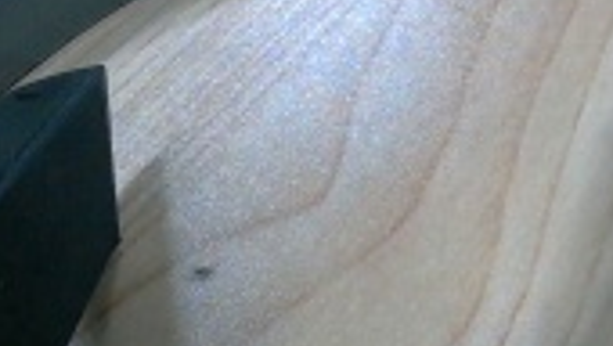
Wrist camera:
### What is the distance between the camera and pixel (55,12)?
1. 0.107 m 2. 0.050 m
1

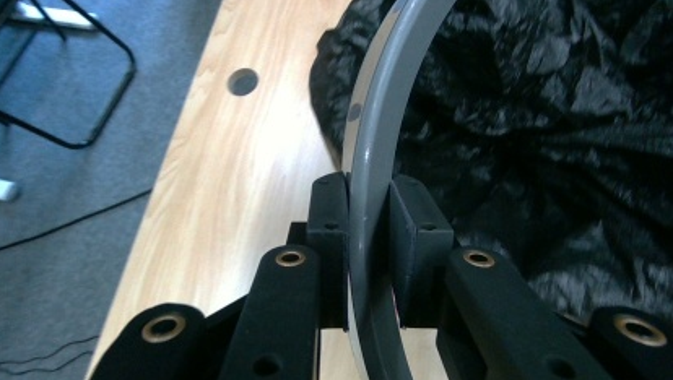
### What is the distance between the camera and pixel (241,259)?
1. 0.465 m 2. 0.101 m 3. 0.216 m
1

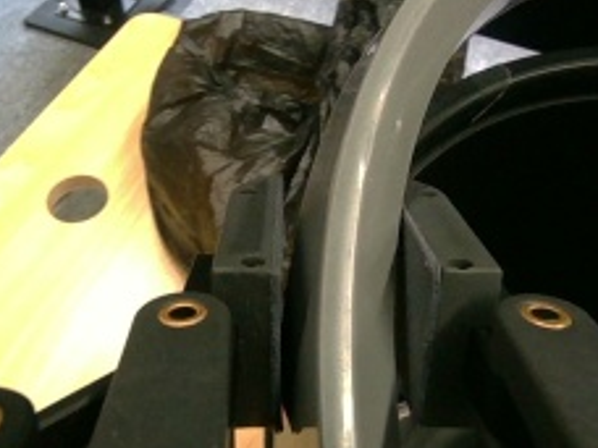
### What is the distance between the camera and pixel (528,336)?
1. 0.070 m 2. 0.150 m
1

